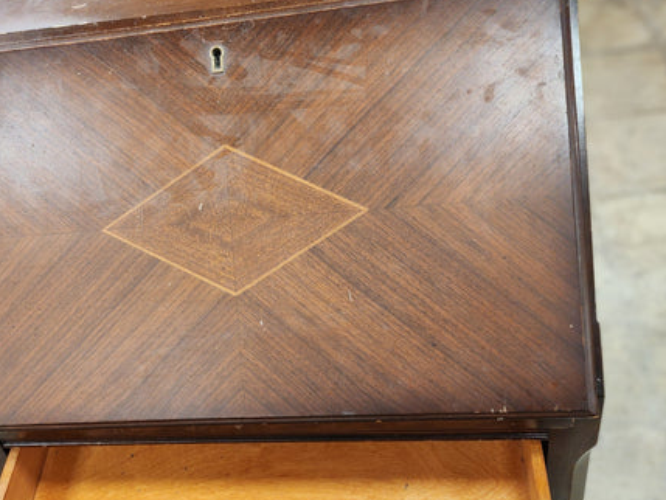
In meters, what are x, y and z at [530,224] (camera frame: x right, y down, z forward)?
(0.20, -0.03, 0.86)

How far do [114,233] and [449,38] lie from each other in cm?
44

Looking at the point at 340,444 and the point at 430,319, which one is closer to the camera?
the point at 430,319

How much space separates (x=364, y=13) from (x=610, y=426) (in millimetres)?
1257

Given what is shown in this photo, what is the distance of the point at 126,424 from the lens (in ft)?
2.91

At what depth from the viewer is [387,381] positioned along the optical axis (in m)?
0.86

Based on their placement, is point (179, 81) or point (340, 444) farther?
point (340, 444)

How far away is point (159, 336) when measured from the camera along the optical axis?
2.93 ft

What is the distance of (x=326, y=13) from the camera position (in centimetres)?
90

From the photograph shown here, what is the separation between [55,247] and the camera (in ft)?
2.99

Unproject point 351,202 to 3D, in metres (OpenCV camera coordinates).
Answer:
(0.02, -0.05, 0.89)

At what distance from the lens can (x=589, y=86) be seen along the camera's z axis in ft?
8.73

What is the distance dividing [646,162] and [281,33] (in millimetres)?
1761

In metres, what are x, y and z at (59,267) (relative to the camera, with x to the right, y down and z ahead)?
(-0.33, 0.02, 0.91)

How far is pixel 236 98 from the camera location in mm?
901

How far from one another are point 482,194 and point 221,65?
33cm

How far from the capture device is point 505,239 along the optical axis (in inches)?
34.1

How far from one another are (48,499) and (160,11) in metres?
0.66

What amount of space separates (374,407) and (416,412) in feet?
0.14

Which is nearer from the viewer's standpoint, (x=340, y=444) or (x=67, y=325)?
(x=67, y=325)

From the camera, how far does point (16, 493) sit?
0.98 metres
